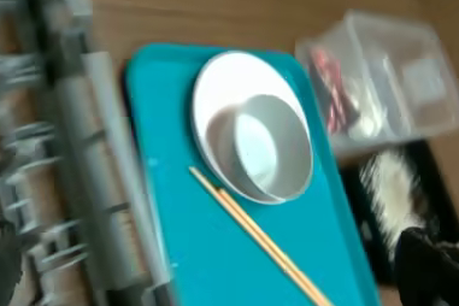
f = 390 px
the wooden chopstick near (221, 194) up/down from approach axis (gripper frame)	20.0 centimeters down
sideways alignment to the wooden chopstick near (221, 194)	1.2 centimeters to the right
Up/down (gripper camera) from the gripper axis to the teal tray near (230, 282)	down
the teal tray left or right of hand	right
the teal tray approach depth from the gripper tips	20.4 centimeters
